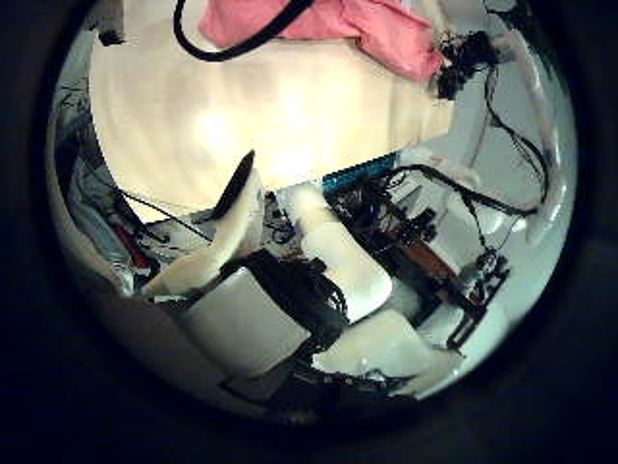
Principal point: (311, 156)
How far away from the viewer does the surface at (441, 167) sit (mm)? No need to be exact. 370 mm
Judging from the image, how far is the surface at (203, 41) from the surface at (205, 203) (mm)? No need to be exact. 300 mm
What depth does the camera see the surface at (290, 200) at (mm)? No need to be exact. 325 mm
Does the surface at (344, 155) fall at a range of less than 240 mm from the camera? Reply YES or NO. NO
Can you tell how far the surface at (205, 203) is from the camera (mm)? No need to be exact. 257 mm
